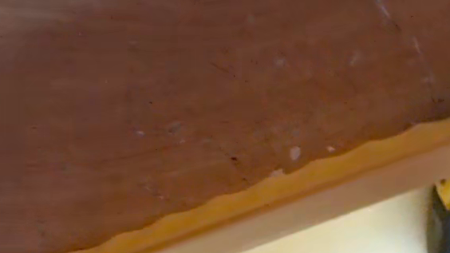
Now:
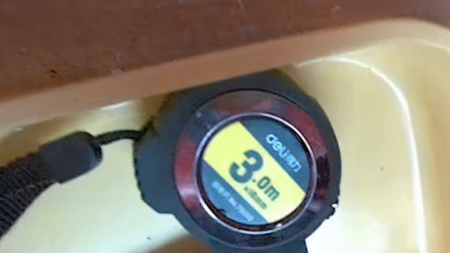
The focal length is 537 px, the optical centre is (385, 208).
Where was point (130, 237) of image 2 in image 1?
out of view
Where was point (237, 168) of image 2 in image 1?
moved
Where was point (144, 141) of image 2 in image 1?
moved
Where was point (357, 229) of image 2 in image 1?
out of view
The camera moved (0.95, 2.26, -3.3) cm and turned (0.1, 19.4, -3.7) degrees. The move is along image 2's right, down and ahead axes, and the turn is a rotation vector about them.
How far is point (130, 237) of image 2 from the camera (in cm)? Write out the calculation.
Same point in image 1: out of view, so can't triangulate
Estimated depth: about 20.0 cm
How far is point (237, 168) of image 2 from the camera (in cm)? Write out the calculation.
Same point in image 1: it moved, so can't triangulate
Estimated depth: about 16.9 cm
